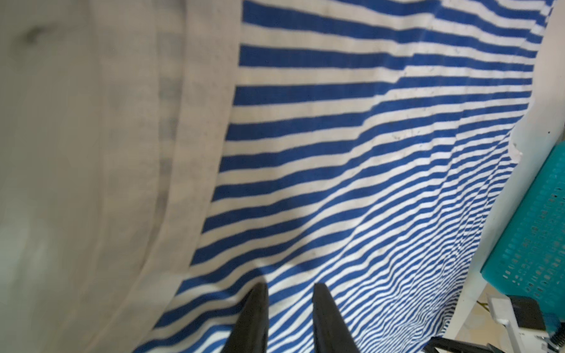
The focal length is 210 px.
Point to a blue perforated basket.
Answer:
(548,221)

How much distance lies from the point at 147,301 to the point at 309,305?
3.11 inches

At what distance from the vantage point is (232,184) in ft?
0.250

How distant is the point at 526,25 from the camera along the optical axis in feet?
0.435

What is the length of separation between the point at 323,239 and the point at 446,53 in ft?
0.345

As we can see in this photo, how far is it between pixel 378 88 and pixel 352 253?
8.8cm

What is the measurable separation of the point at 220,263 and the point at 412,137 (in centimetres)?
11.1

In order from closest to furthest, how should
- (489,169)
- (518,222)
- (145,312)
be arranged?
(145,312)
(489,169)
(518,222)

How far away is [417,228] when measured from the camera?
16.2 centimetres

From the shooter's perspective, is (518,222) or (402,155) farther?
(518,222)

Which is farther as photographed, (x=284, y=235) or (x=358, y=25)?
(x=284, y=235)

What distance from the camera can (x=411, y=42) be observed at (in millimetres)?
83

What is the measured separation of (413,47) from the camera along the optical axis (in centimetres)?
8.5

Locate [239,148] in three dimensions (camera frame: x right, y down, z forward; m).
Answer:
(-0.014, -0.009, 0.071)

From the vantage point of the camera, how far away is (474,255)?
0.323m

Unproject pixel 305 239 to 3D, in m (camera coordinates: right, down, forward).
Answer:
(0.011, 0.029, 0.103)

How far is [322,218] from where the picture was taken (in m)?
0.103

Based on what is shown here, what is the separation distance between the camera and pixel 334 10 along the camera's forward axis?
63 millimetres
